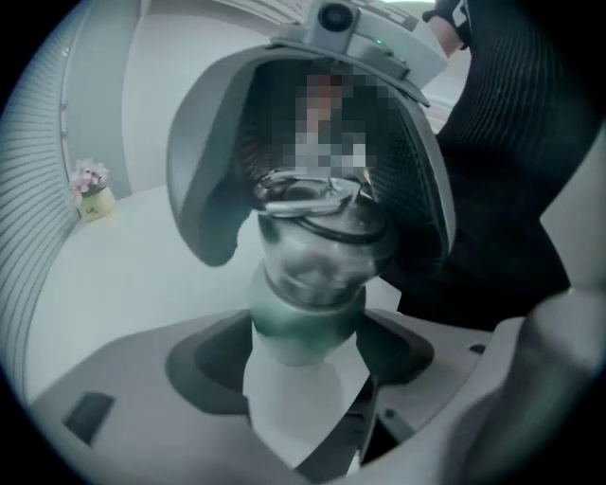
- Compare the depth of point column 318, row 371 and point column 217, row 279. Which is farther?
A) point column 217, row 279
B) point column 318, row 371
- A) point column 217, row 279
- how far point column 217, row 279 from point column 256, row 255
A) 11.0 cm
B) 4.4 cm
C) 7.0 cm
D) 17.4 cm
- C) 7.0 cm
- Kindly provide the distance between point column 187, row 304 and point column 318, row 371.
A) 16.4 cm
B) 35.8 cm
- A) 16.4 cm
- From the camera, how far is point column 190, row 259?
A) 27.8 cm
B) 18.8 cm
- B) 18.8 cm
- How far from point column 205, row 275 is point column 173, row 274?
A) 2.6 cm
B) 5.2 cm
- B) 5.2 cm
